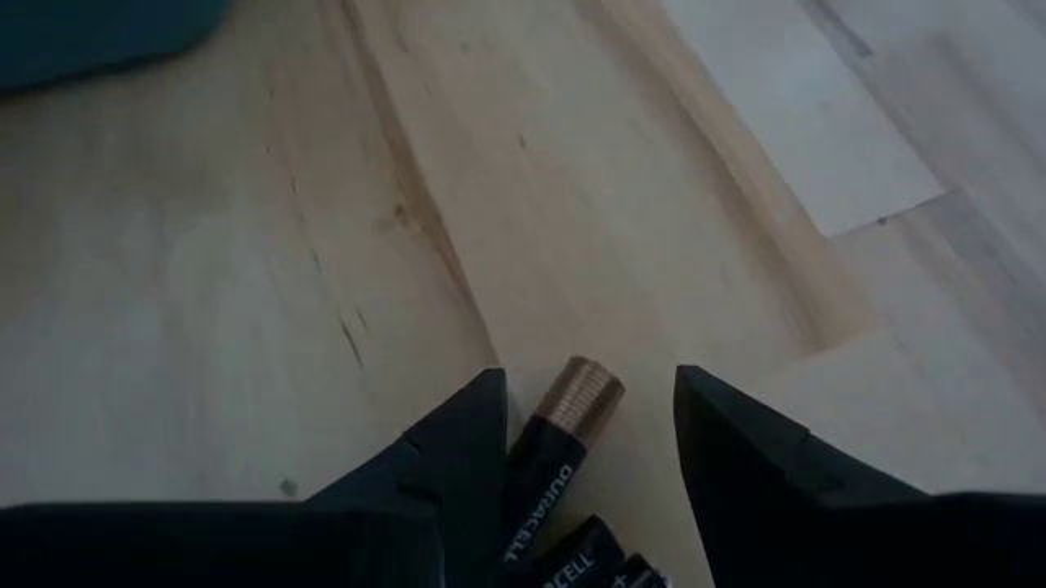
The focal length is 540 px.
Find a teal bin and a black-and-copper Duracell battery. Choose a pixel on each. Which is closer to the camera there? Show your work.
Teal bin: at (67, 38), depth ≈ 13.9 cm
Black-and-copper Duracell battery: at (579, 402), depth ≈ 11.1 cm
Compare the depths: 11.1 < 13.9
Answer: black-and-copper Duracell battery
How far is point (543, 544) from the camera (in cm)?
11.1
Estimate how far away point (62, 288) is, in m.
0.131
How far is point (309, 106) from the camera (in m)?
0.154
